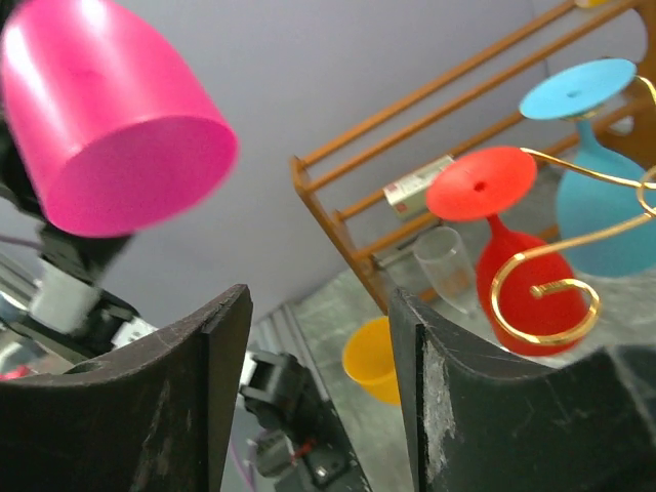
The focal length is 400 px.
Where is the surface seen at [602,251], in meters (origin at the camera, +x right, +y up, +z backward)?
(0.229, -0.007, -0.343)

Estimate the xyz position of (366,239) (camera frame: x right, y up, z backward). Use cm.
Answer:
(5.6, 0.7, -73.8)

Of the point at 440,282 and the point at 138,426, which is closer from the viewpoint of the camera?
the point at 138,426

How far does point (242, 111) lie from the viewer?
681mm

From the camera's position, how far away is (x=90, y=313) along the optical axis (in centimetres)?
51.2

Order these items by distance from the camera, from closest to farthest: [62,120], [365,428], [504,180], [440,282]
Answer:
[62,120] → [504,180] → [440,282] → [365,428]

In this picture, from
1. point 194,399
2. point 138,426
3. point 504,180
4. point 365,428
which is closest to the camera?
point 138,426

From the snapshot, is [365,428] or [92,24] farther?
[365,428]

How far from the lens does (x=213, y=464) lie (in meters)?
0.106

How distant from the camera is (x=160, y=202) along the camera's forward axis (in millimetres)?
173

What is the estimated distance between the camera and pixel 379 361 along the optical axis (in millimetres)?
490

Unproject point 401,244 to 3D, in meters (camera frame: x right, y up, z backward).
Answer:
(0.127, -0.003, -0.782)

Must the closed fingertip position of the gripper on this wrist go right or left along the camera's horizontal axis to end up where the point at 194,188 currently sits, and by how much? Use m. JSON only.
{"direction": "left", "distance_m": 0.059}

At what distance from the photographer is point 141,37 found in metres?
0.157

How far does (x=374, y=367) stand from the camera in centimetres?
48.3

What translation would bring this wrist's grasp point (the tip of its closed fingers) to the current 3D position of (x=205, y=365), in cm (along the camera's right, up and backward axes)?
(-3.0, -1.4, 4.8)

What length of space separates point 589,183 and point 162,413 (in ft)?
1.159

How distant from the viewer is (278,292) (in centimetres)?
86.0

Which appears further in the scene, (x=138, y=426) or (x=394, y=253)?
(x=394, y=253)

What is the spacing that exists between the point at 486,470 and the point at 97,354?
57.5cm

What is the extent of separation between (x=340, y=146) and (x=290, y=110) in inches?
7.14

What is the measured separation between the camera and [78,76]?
0.142 metres

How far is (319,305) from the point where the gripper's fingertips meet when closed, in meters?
0.671

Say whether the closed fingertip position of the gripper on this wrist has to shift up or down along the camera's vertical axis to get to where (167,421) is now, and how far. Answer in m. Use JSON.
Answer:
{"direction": "down", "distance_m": 0.018}

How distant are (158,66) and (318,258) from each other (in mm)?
708

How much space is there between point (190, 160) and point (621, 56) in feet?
2.343

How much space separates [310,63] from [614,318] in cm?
58.8
